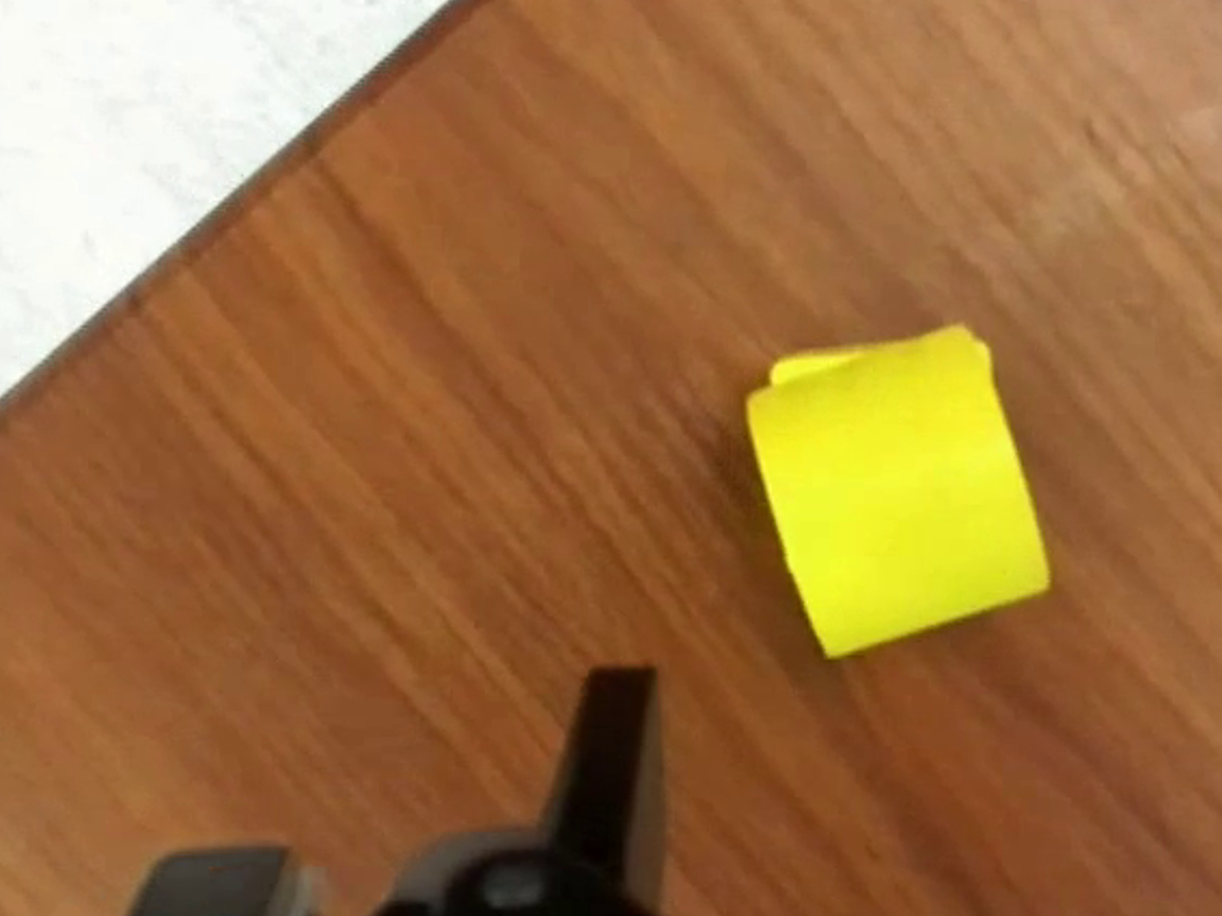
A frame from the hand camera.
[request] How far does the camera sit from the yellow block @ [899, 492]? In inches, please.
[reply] 7.3 in.
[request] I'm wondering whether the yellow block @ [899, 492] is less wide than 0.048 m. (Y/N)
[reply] Y.
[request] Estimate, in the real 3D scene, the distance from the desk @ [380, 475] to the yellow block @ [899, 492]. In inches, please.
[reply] 3.6 in.
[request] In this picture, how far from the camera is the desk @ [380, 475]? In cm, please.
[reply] 23.8 cm.
